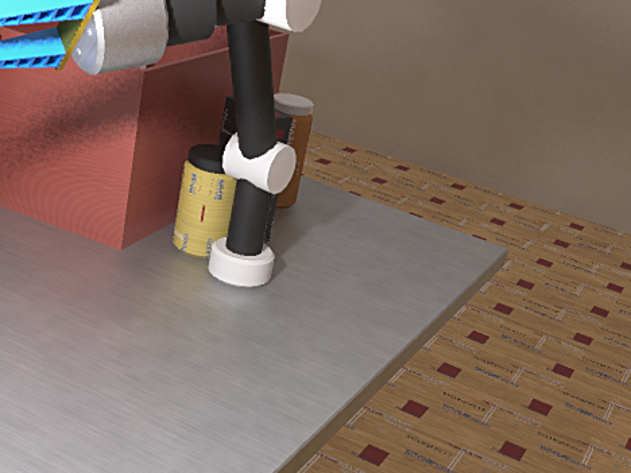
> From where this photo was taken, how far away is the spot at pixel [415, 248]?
138.8 centimetres.
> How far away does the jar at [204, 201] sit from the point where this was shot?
118.7 centimetres.
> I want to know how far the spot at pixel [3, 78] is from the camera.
119.3 centimetres.
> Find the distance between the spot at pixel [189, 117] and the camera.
125.6 centimetres.
